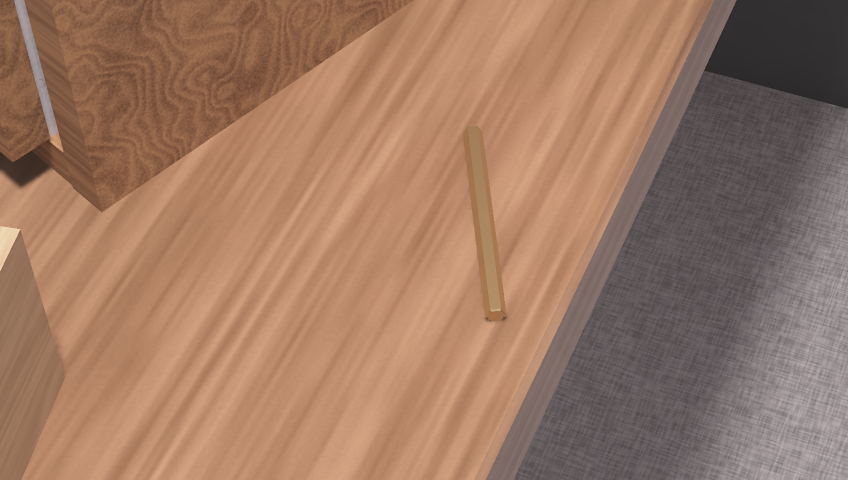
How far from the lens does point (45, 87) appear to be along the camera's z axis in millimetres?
452

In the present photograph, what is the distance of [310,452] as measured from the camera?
0.412 meters

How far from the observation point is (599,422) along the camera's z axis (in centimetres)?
125.9

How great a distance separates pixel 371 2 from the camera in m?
0.498

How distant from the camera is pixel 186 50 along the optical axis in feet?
1.482

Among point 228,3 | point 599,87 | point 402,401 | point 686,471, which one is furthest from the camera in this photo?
point 686,471

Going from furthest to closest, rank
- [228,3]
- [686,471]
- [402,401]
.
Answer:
[686,471]
[228,3]
[402,401]

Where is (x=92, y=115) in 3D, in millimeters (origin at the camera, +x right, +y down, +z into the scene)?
(-82, -31, 439)

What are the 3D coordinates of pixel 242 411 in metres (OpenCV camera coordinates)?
(-0.043, 0.040, 0.420)

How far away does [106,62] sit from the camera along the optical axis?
0.432 m

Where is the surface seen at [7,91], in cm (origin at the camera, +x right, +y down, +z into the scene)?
(-10.3, -3.7, 44.0)

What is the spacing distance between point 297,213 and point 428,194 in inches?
1.35

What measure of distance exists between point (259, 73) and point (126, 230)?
0.057 meters

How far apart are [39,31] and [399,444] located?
129mm

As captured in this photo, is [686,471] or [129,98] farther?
[686,471]

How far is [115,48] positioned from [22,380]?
0.085 meters

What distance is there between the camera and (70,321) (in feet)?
1.440

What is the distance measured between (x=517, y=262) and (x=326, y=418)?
0.215 ft

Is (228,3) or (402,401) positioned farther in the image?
(228,3)

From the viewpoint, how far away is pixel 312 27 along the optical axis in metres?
0.485

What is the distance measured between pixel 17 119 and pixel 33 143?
0.011 m

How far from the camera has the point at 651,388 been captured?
1.277 m

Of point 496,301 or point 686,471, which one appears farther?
point 686,471
